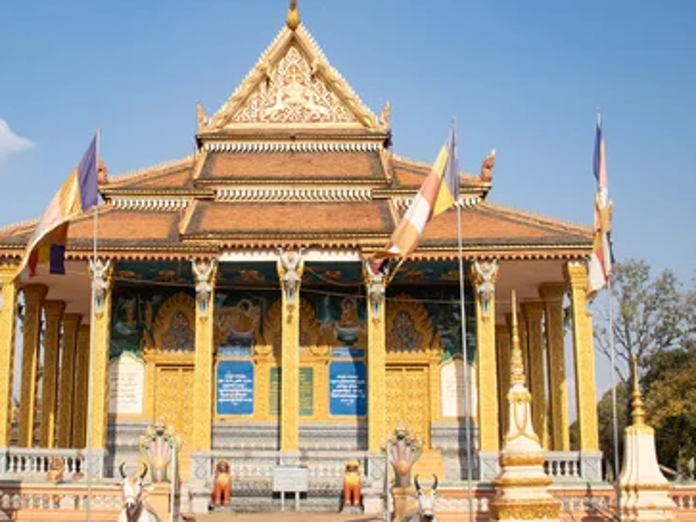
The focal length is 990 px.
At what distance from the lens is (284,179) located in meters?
24.2

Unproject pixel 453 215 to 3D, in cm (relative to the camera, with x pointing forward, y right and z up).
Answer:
(2283, 238, 103)

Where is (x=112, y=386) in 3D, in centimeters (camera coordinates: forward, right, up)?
(2372, -573, -306)

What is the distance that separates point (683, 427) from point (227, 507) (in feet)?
67.2

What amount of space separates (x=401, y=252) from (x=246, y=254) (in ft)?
20.8

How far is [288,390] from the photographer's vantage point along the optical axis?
68.4 ft

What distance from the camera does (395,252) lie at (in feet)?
51.6

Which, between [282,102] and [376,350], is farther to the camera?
[282,102]

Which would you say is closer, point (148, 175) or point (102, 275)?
point (102, 275)

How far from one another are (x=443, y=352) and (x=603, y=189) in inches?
357

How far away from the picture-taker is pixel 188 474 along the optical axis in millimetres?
21573

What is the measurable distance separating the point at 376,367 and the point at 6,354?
7.75 m

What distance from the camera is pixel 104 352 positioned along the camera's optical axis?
20090 millimetres

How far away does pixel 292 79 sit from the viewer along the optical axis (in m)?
27.6

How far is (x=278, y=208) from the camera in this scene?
23.3 metres

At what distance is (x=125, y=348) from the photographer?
24004mm

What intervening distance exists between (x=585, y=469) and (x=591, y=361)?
2171 millimetres

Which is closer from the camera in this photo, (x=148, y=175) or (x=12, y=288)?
(x=12, y=288)

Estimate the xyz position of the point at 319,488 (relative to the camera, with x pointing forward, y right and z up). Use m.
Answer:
(20.41, -0.60, -4.67)

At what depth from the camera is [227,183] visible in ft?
79.5

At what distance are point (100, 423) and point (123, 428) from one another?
1.71m
